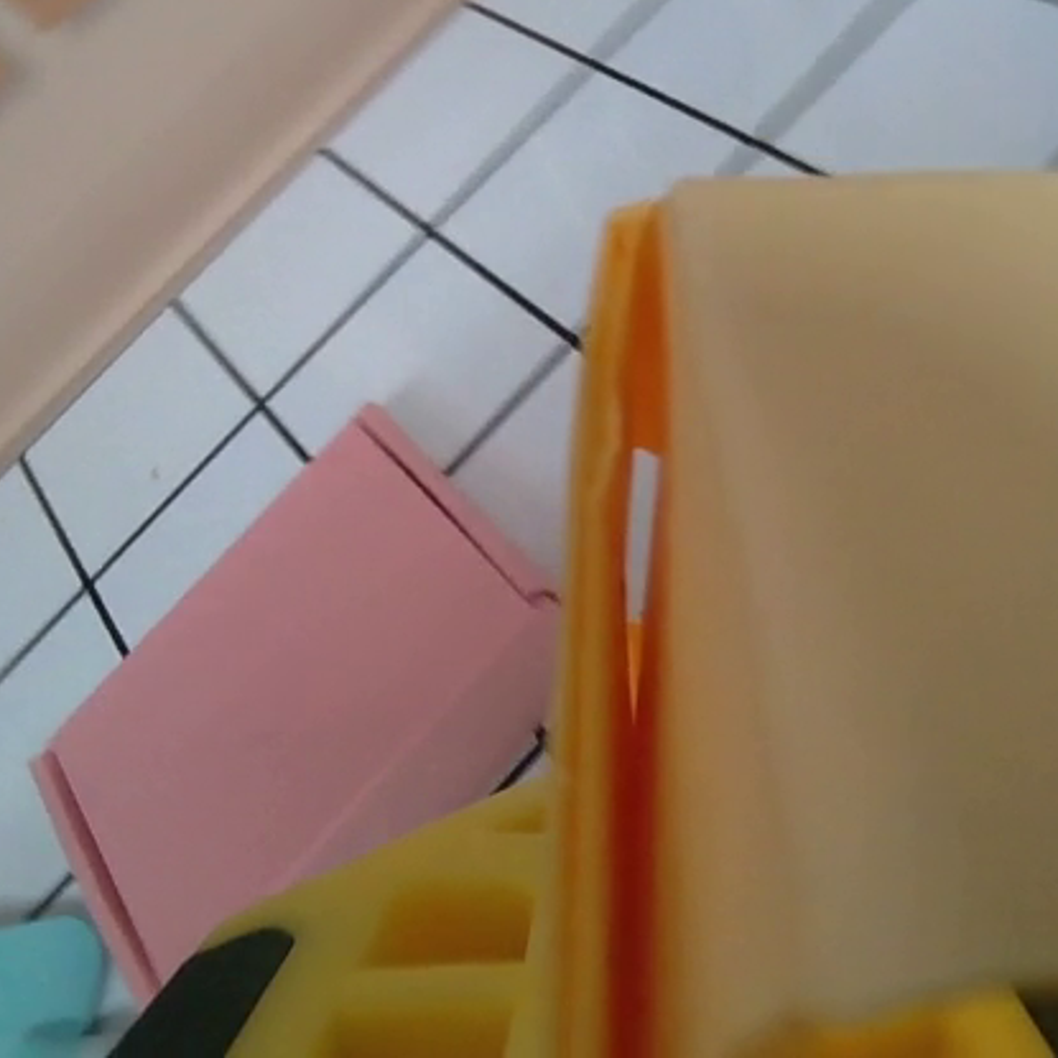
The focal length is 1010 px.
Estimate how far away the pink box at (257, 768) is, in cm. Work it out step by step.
Real size ≈ 15.6 cm
Endpoints: (99, 927), (496, 530)
Apparent size = √((496 - 99)² + (927 - 530)²) = 561 px
Depth = focal length · real size / apparent size = 1010 · 15.6 / 561 = 28.1 cm
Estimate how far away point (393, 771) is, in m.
0.267
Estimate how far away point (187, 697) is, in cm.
30.2
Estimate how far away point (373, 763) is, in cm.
26.9
